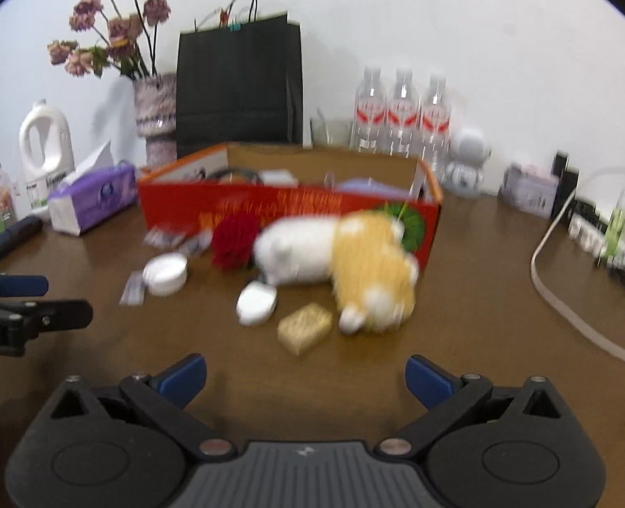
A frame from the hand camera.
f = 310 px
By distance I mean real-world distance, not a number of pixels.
So how far is the spot at column 317, row 32 from the spot at column 167, row 386?
about 67.7 cm
Find which of the spot at column 317, row 32 and the spot at column 423, row 291 lies farther from the camera.
the spot at column 317, row 32
Could you tell me how far apart the spot at column 96, row 371 and the spot at column 391, row 298 really are?
about 21.0 cm
Measure how far the spot at column 351, row 45 and the spot at column 423, row 291 are from each other.
about 53.8 cm
